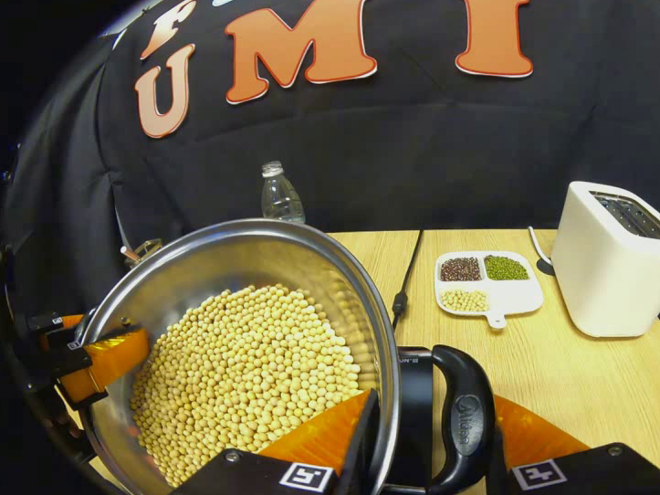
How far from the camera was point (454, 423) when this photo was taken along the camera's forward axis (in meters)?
0.086

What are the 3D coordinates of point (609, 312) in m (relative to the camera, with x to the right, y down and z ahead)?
(0.311, 0.074, 0.223)

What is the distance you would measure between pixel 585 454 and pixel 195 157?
90.4 cm

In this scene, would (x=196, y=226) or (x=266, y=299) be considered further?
(x=196, y=226)

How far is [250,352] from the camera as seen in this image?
0.203 m

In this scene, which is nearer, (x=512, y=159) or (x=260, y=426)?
(x=260, y=426)

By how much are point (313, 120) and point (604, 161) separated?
649 millimetres

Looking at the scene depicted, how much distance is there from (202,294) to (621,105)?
83.4 centimetres

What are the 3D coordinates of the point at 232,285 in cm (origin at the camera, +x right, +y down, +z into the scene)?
(-8.9, 3.4, 25.9)

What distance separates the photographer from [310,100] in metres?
0.586

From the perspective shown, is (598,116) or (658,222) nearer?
(658,222)

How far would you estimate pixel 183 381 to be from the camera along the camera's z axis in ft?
0.613

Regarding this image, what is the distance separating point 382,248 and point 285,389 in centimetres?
41.0

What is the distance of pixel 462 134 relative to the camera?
534 millimetres

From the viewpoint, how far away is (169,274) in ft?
0.806

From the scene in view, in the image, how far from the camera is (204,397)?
0.174 m

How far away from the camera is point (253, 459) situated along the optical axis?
2.66 inches

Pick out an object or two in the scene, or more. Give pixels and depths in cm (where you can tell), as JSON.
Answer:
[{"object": "cooktop", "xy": [408, 388]}, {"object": "pot", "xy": [235, 359], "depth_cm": 19.8}]
